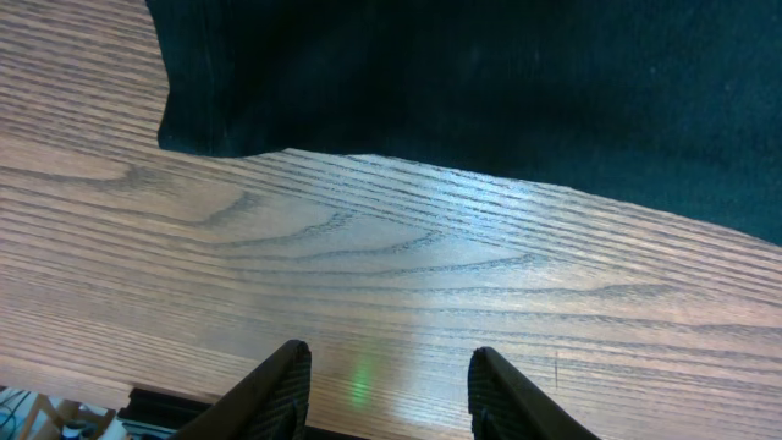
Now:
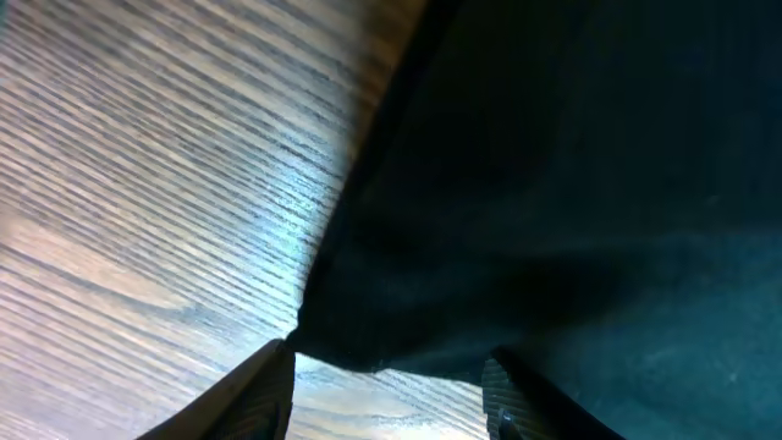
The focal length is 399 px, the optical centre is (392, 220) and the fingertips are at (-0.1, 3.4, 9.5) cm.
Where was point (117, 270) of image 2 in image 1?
[65, 155]
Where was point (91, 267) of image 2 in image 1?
[47, 159]
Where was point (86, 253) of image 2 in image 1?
[36, 147]
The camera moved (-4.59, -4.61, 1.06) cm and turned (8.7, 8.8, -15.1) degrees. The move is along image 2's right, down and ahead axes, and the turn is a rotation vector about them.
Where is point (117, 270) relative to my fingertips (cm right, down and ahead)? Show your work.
In image 1: (65, 155)
Lens distortion: small
Without the rotation = (65, 155) rotated by (-8.7, -8.8, 15.1) degrees = (-14, 110)
Parallax in y = 110 - 270 = -160 px
Pixels from centre = 110 - 220 = -110 px
Depth = (focal length * move down - pixels from centre * move ahead) / parallax = (399 * (-4.61) - (-110) * 1.06) / (-160) = (-1839.39 - (-116.6)) / (-160) = -1722.79 / (-160) = 10.8 cm
Right of the camera = (x - centre x) * depth / focal length = (117 - 392) * 10.8 / 399 = -7.4 cm
Down from the camera = (y - centre y) * depth / focal length = (270 - 220) * 10.8 / 399 = 1.4 cm
From the fingertips = (right, down, depth) - fingertips = (-7.4, 1.4, 10.8) - (-0.1, 3.4, 9.5) = (-7.3, -2.0, 1.3) cm
Between the fingers? no
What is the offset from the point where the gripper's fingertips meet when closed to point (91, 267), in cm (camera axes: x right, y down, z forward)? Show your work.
In image 1: (47, 159)
Lens distortion: small
Without the rotation = (47, 159) rotated by (-8.7, -8.8, 15.1) degrees = (-37, 108)
Parallax in y = 108 - 267 = -159 px
Pixels from centre = 108 - 220 = -112 px
Depth = (focal length * move down - pixels from centre * move ahead) / parallax = (399 * (-4.61) - (-112) * 1.06) / (-159) = (-1839.39 - (-118.72)) / (-159) = -1720.67 / (-159) = 10.8 cm
Right of the camera ≈ -8.3 cm
Down from the camera ≈ 1.3 cm
From the fingertips = (right, down, depth) - fingertips = (-8.3, 1.3, 10.8) - (-0.1, 3.4, 9.5) = (-8.2, -2.1, 1.3) cm
Between the fingers? no
